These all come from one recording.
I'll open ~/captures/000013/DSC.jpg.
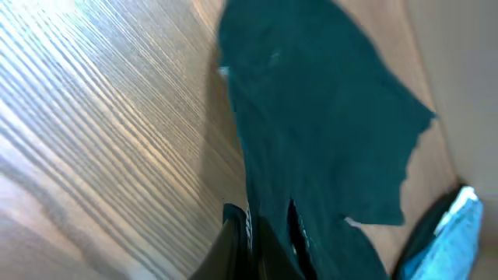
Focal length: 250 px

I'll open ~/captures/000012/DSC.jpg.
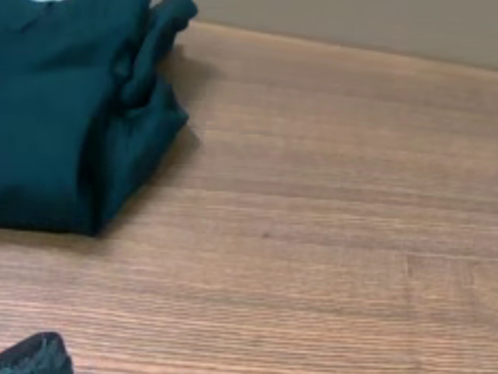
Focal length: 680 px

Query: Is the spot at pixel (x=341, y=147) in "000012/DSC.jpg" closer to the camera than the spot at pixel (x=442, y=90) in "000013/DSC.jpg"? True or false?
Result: True.
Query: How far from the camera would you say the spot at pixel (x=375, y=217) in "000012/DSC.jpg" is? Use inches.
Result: 16.2 inches.
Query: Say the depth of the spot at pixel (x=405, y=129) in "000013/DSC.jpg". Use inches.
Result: 21.2 inches.
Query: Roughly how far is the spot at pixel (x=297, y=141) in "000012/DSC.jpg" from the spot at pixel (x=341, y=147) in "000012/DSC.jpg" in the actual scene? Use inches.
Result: 1.2 inches.
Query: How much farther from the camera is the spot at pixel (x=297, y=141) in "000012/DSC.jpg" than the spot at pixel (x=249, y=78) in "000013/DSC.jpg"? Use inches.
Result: 5.3 inches.
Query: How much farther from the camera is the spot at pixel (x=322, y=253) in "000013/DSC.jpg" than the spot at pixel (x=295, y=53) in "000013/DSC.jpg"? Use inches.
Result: 2.9 inches.
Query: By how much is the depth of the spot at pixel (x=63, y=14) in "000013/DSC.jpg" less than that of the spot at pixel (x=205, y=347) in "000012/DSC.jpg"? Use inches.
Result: 3.5 inches.
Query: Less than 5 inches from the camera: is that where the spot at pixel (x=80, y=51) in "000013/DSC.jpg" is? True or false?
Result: False.
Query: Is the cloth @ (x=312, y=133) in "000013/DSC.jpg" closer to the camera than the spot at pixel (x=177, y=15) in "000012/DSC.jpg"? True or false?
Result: True.
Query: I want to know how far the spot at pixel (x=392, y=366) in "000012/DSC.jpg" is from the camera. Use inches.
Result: 12.6 inches.
